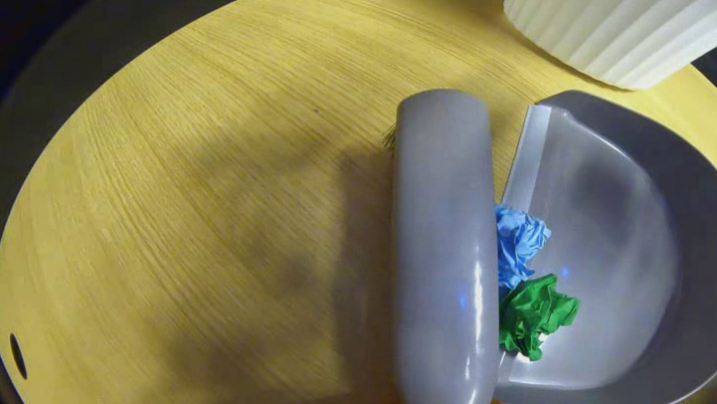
Compared with the grey broom at pixel 443,263, is the grey dustpan at pixel 634,273 farther from the camera?
A: No
B: Yes
B
What's the camera's distance to point 209,335?
A: 9.5 centimeters
B: 3.7 centimeters
C: 5.9 centimeters
D: 15.4 centimeters
D
what's the real distance point 209,335 to the grey broom at pixel 443,263
A: 20.9 centimeters
B: 14.3 centimeters
B
